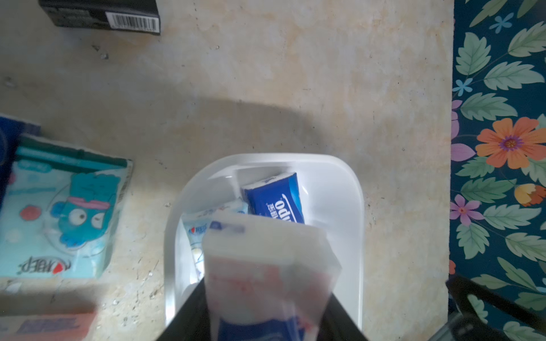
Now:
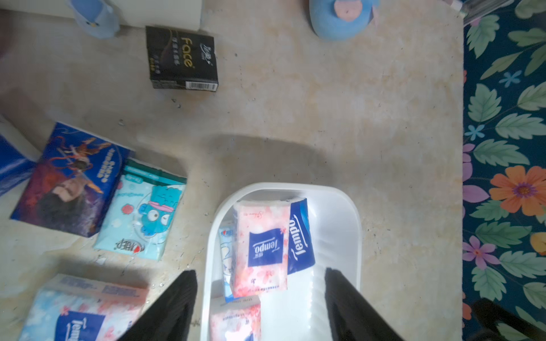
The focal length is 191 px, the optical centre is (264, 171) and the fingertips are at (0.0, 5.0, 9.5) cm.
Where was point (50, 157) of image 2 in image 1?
out of view
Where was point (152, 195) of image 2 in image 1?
[72, 188]
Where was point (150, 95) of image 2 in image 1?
[53, 38]
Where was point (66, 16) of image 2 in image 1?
out of view
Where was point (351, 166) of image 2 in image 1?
[342, 131]
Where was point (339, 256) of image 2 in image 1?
[338, 236]
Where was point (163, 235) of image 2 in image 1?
[100, 243]
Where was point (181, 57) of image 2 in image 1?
out of view
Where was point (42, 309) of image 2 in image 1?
out of view
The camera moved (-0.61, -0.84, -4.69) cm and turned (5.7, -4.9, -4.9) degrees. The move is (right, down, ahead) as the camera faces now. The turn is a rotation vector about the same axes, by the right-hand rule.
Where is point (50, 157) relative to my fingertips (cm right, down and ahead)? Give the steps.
Same point in image 1: out of view, so can't triangulate
Depth by eye: about 14.1 cm
Right of the camera = (x - centre x) * depth / focal length = (50 - 264) * 14.1 / 191 = -15.8 cm
Down from the camera = (y - centre y) * depth / focal length = (157 - 171) * 14.1 / 191 = -1.0 cm
From the fingertips = (right, down, depth) - fingertips = (-15.8, -1.0, 14.1) - (0.0, 5.0, 9.5) = (-15.8, -6.0, 4.6) cm
Between the fingers? no
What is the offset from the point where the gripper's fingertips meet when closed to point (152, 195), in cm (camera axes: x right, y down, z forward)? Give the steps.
Same point in image 1: (72, 188)
Lens distortion: small
Without the rotation = (72, 188) rotated by (-5.7, 4.9, 4.9) degrees = (99, 191)
Disparity in x = 99 - 152 = -53 px
Pixels from centre = 99 - 264 = -165 px
Depth = (focal length * move right - pixels from centre * move ahead) / disparity = (191 * (-0.61) - (-165) * (-4.69)) / (-53) = (-116.51 - 773.85) / (-53) = -890.36 / (-53) = 16.8 cm
Right of the camera = (x - centre x) * depth / focal length = (152 - 264) * 16.8 / 191 = -9.9 cm
Down from the camera = (y - centre y) * depth / focal length = (195 - 171) * 16.8 / 191 = 2.1 cm
From the fingertips = (right, down, depth) - fingertips = (-9.9, 2.1, 16.8) - (0.0, 5.0, 9.5) = (-9.9, -2.9, 7.3) cm
Between the fingers? no
